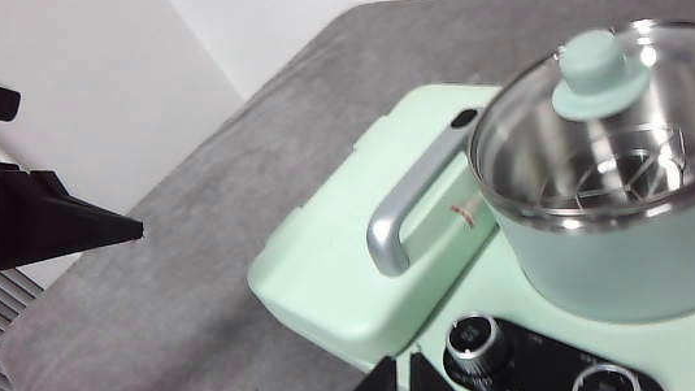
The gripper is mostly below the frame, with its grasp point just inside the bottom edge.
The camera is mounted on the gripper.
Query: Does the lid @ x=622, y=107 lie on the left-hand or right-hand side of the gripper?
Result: right
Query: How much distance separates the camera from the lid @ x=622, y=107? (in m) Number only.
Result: 0.287
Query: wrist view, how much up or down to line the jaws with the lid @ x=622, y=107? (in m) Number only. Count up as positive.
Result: 0.026
